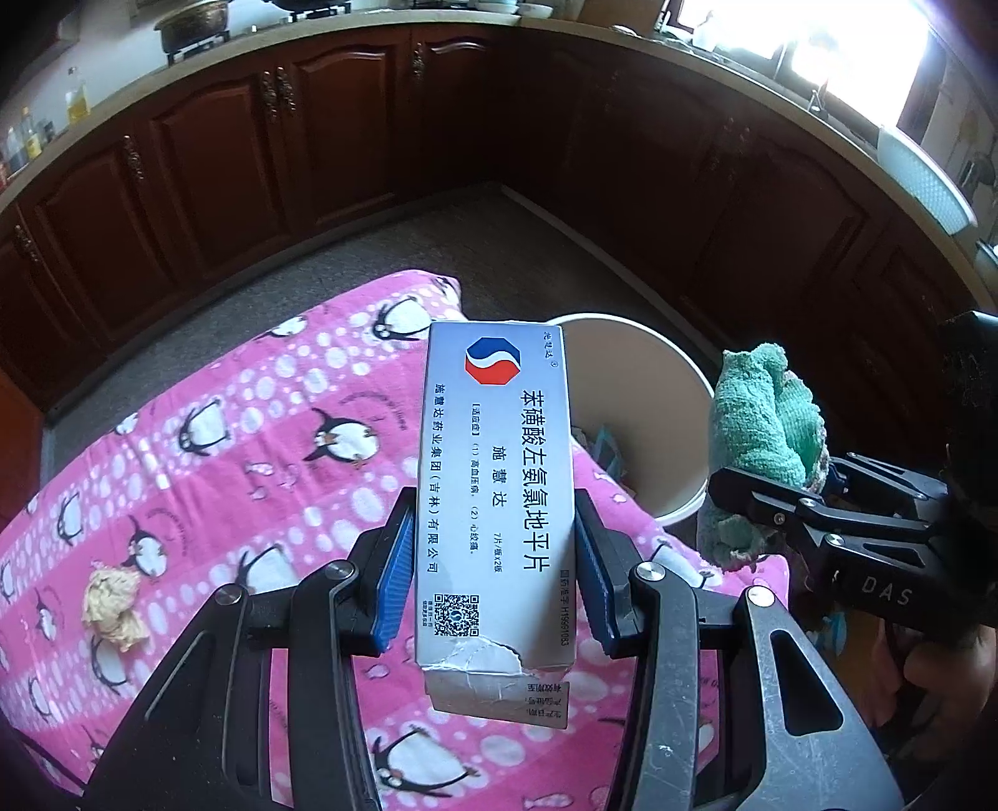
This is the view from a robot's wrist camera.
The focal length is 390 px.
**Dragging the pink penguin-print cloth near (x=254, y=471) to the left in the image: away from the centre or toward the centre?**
away from the centre

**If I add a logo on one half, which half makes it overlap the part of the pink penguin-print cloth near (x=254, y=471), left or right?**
left

